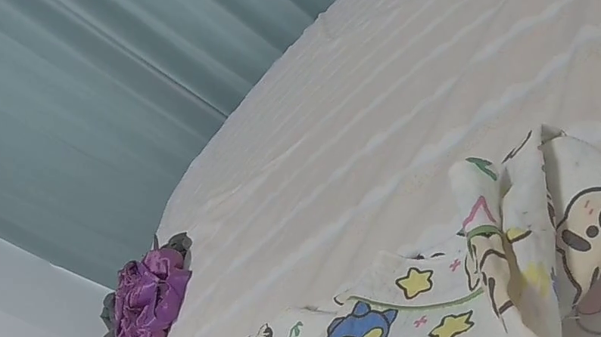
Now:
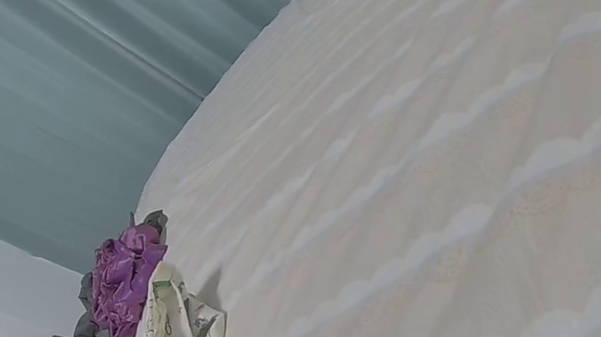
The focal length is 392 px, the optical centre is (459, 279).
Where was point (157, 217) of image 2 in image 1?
[181, 241]
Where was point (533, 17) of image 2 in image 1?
[589, 67]
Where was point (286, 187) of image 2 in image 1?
[321, 232]
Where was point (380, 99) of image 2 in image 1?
[422, 145]
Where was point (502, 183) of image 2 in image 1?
hidden
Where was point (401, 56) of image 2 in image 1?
[442, 97]
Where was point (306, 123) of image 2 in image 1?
[340, 161]
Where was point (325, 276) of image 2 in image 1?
hidden
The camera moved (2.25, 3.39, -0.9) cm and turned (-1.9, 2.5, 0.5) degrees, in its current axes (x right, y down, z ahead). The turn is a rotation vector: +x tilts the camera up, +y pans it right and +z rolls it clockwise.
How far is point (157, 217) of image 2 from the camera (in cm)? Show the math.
In image 1: (181, 241)
Lens distortion: too large to triangulate
Estimated depth ≈ 71.3 cm
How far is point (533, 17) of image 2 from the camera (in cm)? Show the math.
In image 1: (589, 67)
Lens distortion: too large to triangulate
Estimated depth ≈ 23.2 cm
